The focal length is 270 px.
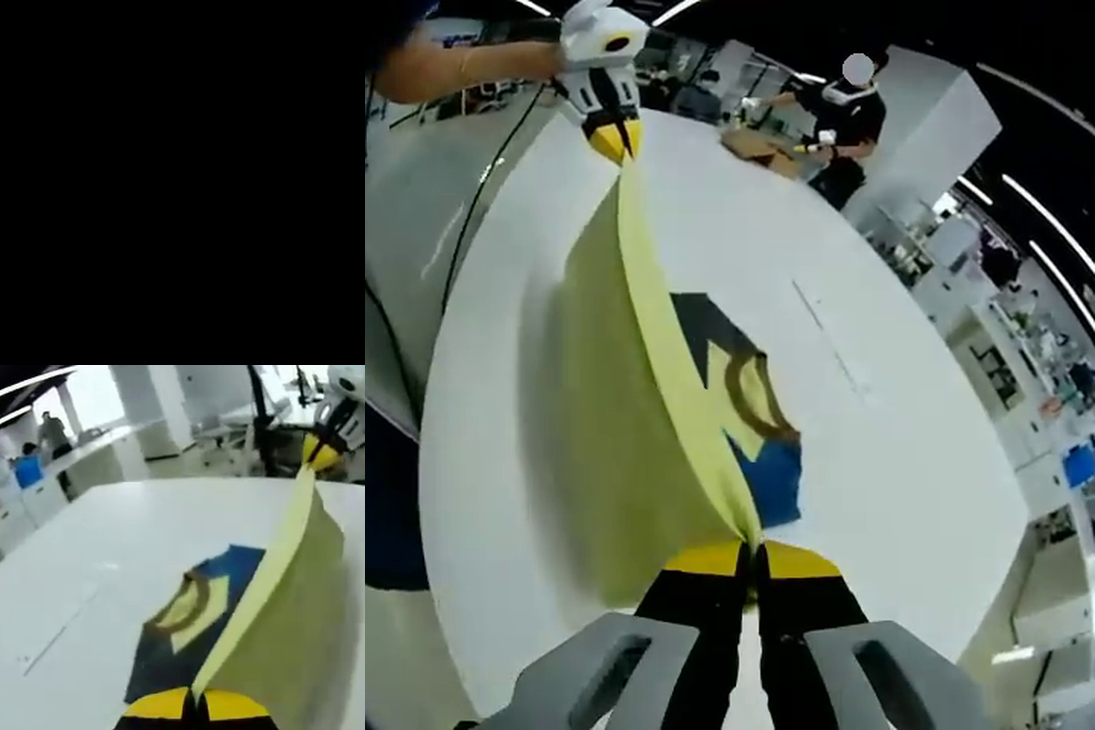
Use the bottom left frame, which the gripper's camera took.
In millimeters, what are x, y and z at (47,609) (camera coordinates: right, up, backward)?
(-289, -125, -505)

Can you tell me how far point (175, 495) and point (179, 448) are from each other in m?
3.579

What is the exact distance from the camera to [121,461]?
2956 millimetres

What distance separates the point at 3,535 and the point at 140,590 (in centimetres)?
204.7

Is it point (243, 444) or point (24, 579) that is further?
point (243, 444)

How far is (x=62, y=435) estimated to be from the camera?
4069 millimetres

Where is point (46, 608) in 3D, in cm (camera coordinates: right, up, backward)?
(-29.5, -12.3, -51.0)

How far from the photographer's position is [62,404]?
520.3cm

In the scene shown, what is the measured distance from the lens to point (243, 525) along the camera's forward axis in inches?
21.84

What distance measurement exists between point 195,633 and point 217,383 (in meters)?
4.897

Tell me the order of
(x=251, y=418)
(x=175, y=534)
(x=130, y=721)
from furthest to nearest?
1. (x=251, y=418)
2. (x=175, y=534)
3. (x=130, y=721)

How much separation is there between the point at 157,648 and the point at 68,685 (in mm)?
153

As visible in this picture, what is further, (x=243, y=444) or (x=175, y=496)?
(x=243, y=444)

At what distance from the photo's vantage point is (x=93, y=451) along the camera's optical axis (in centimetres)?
267.2

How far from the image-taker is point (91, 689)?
32.2 centimetres

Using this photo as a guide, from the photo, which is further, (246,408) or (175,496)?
(246,408)

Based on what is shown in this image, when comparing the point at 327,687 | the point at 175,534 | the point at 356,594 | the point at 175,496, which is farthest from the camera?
the point at 175,496

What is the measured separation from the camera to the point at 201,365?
4.024m

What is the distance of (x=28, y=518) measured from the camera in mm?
2089

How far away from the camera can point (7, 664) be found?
0.403 meters

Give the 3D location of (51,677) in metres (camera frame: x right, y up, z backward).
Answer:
(-0.215, -0.202, -0.354)

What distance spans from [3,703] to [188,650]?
0.347 m

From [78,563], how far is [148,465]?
3863 mm
